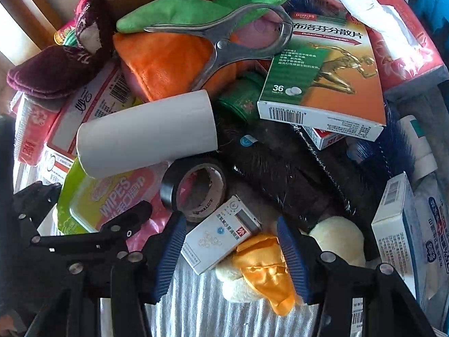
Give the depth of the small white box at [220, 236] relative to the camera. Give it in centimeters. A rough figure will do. 14
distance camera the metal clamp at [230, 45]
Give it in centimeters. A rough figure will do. 14
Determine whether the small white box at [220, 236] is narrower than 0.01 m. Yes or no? No
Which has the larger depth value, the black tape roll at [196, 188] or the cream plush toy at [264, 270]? black tape roll
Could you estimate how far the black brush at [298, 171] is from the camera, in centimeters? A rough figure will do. 15
